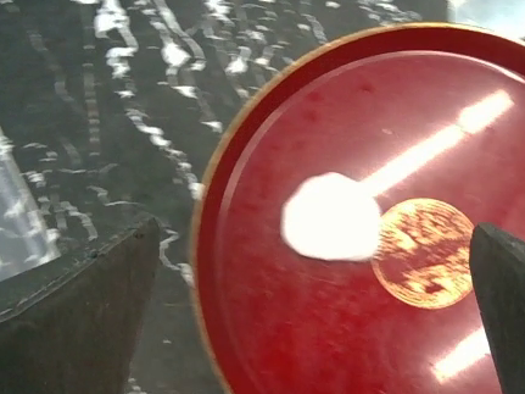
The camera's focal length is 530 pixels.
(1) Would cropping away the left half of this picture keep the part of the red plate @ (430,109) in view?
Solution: Yes
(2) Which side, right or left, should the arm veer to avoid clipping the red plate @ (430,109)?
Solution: Left
